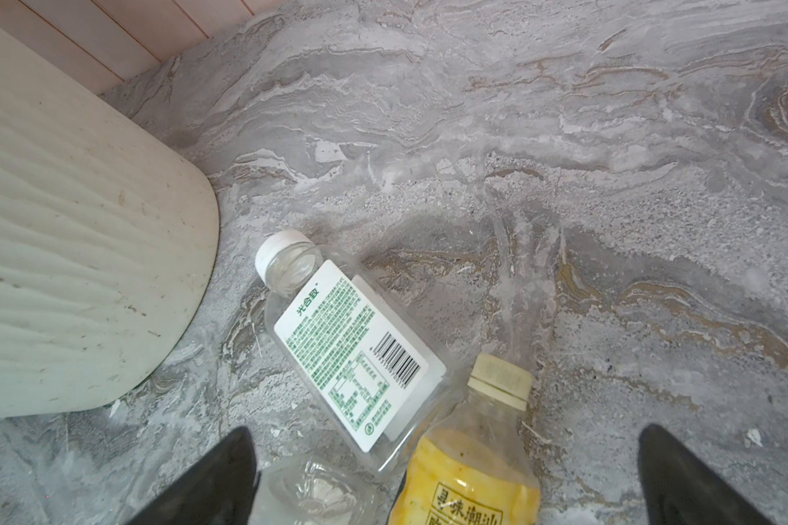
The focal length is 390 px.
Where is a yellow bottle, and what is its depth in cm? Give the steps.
Pixel: (462, 520)
Edge pixels: (410, 460), (539, 505)
Apparent size = sqrt((539 - 410)^2 + (505 - 460)^2) = 137 px
Physical size ≈ 5.9 cm
Distance from the camera = focal length * physical size / apparent size = 390 * 5.9 / 137 = 16.8 cm
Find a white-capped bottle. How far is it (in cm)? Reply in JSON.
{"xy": [370, 364], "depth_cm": 20.9}
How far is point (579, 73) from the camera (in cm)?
28.1
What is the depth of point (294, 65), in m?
0.388
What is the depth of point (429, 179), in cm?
28.9
